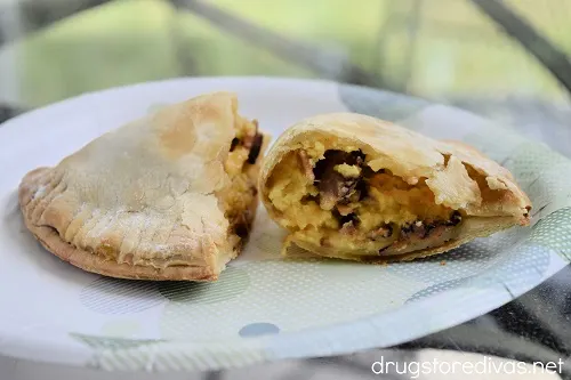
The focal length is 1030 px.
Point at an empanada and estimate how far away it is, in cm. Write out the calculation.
Pixel: (383, 191)
Edge pixels: (262, 177), (529, 207)
Size in pixels = sqrt((529 - 262)^2 + (207 - 177)^2) = 269 px
Physical size ≈ 8.5 cm
Depth = focal length * physical size / size in pixels = 1030 * 8.5 / 269 = 32.5 cm
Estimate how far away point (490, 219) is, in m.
0.320
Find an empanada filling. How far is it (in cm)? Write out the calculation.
Pixel: (355, 203)
Edge pixels: (268, 183), (458, 228)
Size in pixels = sqrt((458 - 268)^2 + (228 - 183)^2) = 195 px
Physical size ≈ 6.2 cm
Depth = focal length * physical size / size in pixels = 1030 * 6.2 / 195 = 32.7 cm
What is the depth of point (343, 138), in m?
0.317
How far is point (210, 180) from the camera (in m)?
0.331
